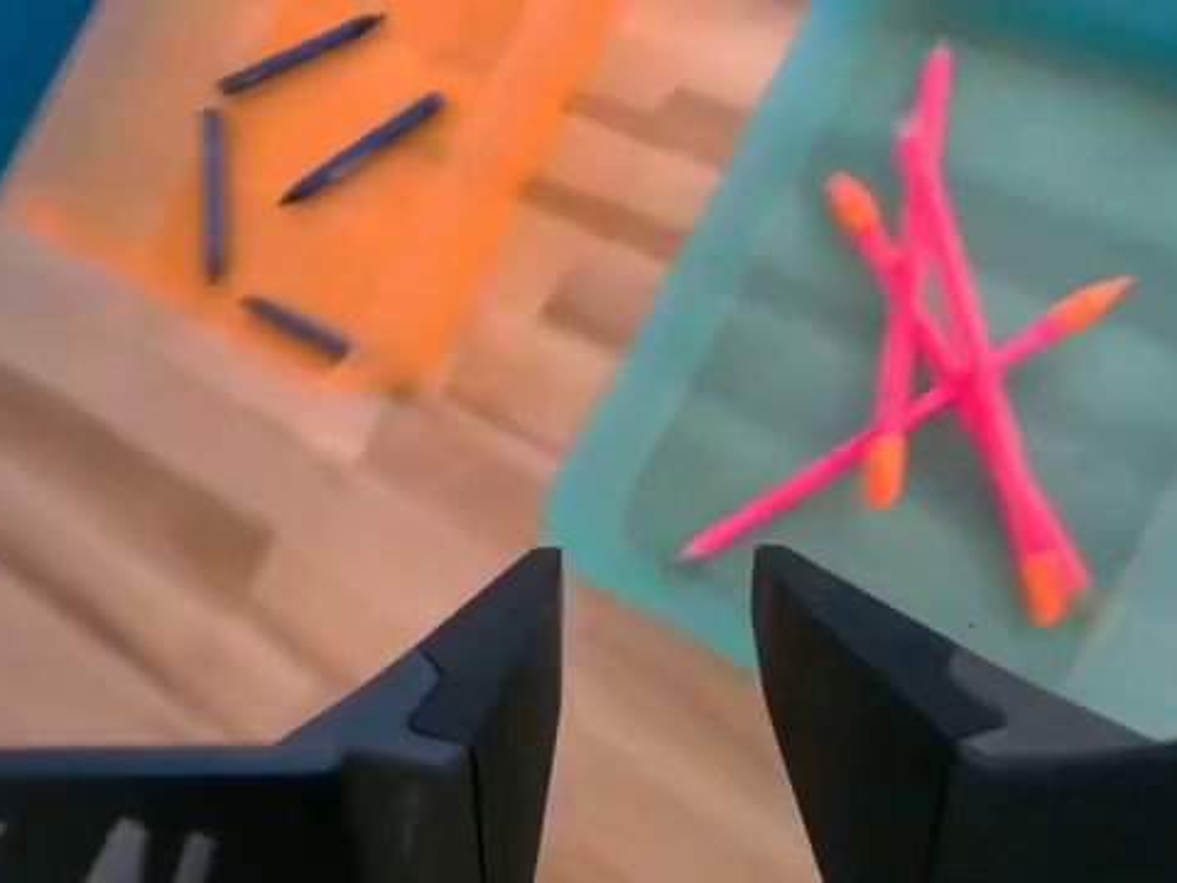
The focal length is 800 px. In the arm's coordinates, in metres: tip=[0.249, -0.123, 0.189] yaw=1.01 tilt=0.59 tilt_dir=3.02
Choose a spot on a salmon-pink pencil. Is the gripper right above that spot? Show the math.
Salmon-pink pencil: at (1070, 317)
Spot straight below the gripper: (766, 580)
Error right in the picture ~ 0.108 m
Error up in the picture ~ 0.091 m
Picture right, in the arm's axes = (cos(yaw), sin(yaw)) = (cos(1.01), sin(1.01)) = (0.532, 0.847)
Picture up, in the arm's axes = (-sin(yaw), cos(yaw)) = (-0.847, 0.532)
Move = error right * picture right + error up * picture up = 0.108 * (0.532, 0.847) + 0.091 * (-0.847, 0.532) = (-0.020, 0.140) m
New position = tip + move = (0.249, -0.123) + (-0.020, 0.140) = (0.229, 0.017) m
Length of the move = sqrt((-0.020)**2 + 0.140**2) = 0.141 m
Lined up (within 0.02 m)? 0.141 >= 0.02, so no
